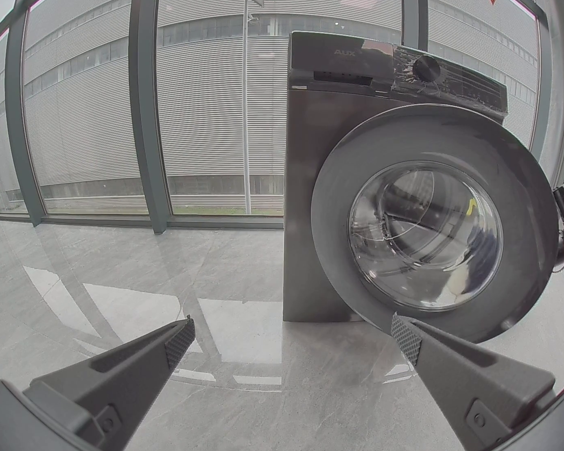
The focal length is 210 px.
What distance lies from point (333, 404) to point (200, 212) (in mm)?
1257

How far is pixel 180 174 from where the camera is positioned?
1233mm

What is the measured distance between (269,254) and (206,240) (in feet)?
1.27

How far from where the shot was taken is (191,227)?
1.33m

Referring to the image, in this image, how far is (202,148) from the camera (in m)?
1.15

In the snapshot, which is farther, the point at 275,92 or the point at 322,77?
the point at 275,92

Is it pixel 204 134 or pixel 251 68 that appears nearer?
pixel 251 68

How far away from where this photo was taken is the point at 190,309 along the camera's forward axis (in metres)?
0.76

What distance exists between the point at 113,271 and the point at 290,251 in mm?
971

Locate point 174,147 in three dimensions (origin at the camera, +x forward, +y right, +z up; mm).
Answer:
(1145, -650, 465)

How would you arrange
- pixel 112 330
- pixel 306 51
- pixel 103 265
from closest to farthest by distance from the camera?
1. pixel 306 51
2. pixel 112 330
3. pixel 103 265

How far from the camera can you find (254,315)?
75.7cm

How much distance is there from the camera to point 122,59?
33.66 inches

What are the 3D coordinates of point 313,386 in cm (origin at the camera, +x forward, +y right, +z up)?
(52.4, 8.9, -46.7)

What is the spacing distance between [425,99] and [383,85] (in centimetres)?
10.5

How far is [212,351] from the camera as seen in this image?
24.27 inches

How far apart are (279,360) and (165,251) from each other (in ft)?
2.77

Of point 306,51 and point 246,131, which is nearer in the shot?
point 306,51

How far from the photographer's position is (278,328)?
2.323 ft

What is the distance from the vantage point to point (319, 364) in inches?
23.09

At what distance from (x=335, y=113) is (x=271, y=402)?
73.6 centimetres

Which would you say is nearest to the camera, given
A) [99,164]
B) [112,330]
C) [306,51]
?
[306,51]

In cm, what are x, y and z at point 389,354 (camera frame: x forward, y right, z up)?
(59.3, 35.2, -43.4)
